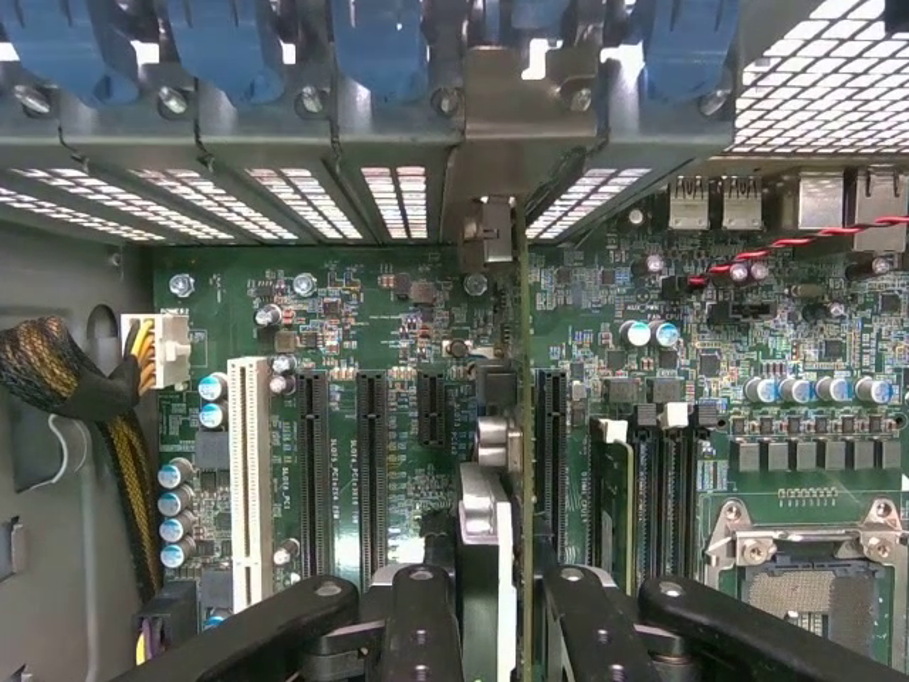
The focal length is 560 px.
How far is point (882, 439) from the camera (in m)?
0.199
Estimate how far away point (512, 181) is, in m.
0.109
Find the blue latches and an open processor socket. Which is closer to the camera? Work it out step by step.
Blue latches: pixel (382, 44), depth ≈ 7.3 cm
Open processor socket: pixel (810, 569), depth ≈ 20.0 cm
Depths: 7.3 < 20.0
Closer: blue latches
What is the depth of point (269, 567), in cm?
18.9
